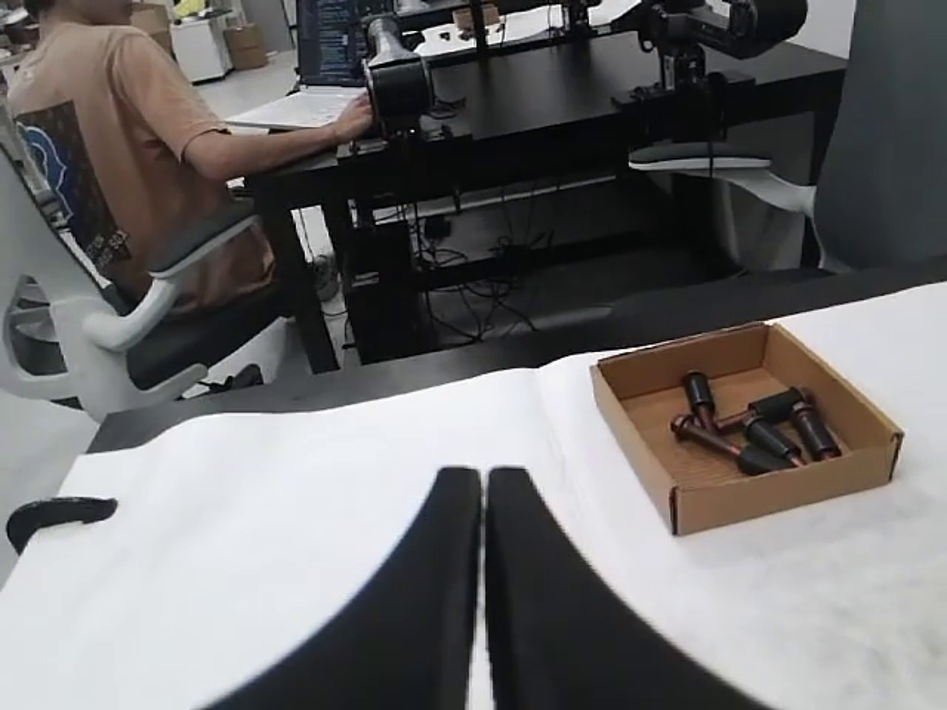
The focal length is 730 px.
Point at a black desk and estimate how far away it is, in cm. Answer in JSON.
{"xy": [592, 104], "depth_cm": 145.3}
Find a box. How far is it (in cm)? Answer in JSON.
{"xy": [770, 479], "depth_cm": 45.3}
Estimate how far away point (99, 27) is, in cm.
139.5
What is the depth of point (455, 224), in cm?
285.5
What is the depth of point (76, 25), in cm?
141.1
